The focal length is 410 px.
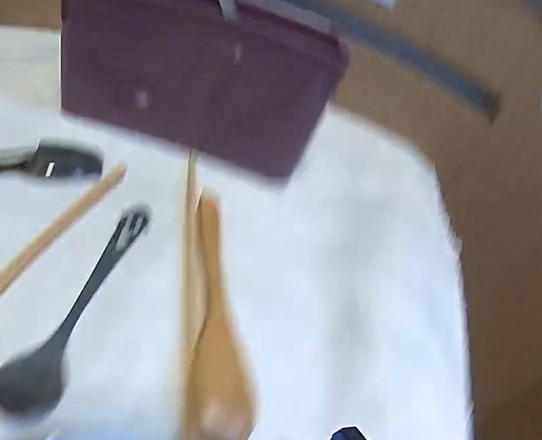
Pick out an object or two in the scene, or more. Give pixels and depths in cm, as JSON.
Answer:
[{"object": "maroon utensil holder", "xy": [201, 74], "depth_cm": 24.2}, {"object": "metal spoon", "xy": [67, 321], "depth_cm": 15.6}, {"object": "wooden spoon", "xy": [217, 341], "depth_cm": 16.9}]

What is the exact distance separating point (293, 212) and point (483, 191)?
0.312 m

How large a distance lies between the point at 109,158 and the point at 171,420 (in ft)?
0.572

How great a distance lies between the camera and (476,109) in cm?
40.9

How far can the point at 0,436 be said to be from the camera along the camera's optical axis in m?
0.109

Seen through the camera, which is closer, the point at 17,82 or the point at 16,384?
the point at 16,384

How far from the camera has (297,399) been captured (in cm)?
16.8

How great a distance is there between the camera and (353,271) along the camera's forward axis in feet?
0.787

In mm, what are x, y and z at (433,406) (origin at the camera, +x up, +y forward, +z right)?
(-89, 189, 91)

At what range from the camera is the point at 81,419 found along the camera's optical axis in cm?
12.7

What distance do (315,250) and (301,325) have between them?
2.31 inches

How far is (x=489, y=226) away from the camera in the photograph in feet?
1.576

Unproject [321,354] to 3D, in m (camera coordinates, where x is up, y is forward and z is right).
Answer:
(-0.063, 0.190, 0.026)

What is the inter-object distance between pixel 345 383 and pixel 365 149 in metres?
0.253

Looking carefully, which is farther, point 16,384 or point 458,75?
point 458,75

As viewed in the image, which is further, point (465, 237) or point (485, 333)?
point (485, 333)

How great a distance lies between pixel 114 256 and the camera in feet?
0.632

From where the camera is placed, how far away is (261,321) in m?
0.194
